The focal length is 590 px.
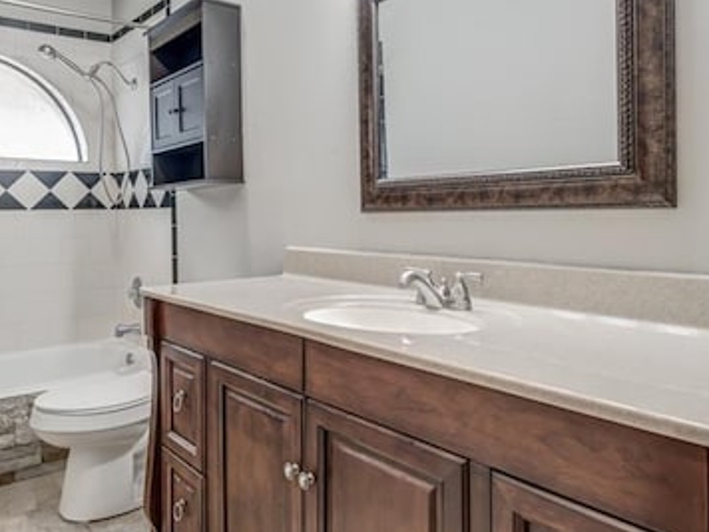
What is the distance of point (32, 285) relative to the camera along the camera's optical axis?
10.2ft

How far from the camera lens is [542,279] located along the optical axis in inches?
53.1

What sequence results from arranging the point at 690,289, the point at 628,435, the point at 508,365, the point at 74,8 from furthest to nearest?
the point at 74,8
the point at 690,289
the point at 508,365
the point at 628,435

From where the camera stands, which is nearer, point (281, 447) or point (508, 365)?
point (508, 365)

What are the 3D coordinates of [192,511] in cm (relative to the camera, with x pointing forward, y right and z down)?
(162, -44, 65)

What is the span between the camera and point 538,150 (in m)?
1.36

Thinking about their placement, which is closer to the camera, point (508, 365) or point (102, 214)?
point (508, 365)

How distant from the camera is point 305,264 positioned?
1970 mm

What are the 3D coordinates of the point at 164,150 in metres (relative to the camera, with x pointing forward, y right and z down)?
(2.45, -0.82, -0.50)

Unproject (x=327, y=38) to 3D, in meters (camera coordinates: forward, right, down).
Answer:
(1.86, -0.09, -0.74)

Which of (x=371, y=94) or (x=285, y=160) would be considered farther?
(x=285, y=160)

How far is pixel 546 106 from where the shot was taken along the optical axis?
1.34m

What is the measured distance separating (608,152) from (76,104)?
2.94 metres

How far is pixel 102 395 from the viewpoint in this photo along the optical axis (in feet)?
7.54

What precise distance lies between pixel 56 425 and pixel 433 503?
167cm

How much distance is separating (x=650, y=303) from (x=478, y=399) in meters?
0.48

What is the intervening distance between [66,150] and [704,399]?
3.34m

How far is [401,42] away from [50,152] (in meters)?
2.44

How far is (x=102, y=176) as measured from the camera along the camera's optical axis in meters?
3.26

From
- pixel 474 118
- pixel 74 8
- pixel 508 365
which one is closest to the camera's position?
pixel 508 365

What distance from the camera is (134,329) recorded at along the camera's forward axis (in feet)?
9.31

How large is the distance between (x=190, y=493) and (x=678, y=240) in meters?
1.33

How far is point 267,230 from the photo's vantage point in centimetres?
220
